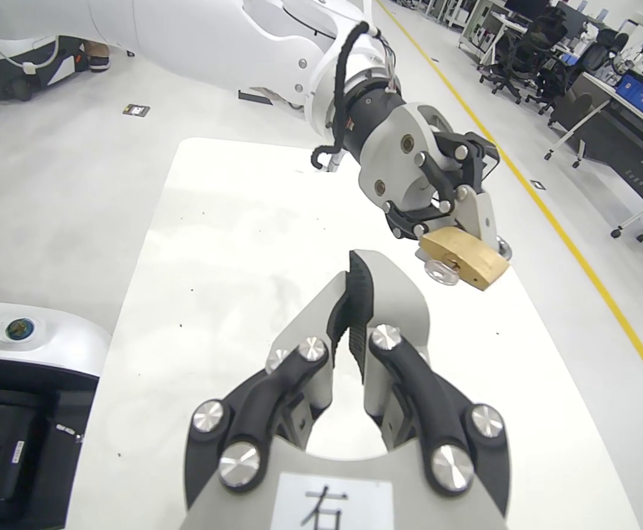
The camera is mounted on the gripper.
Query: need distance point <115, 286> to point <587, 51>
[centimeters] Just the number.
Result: 508.3
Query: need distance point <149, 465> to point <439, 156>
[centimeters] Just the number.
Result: 35.6
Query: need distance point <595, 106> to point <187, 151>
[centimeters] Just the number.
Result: 414.7
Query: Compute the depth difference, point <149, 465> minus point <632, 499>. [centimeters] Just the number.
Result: -65.7
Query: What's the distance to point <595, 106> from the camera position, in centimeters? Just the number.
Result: 273.0
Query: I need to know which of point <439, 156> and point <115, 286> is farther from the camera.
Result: point <115, 286>
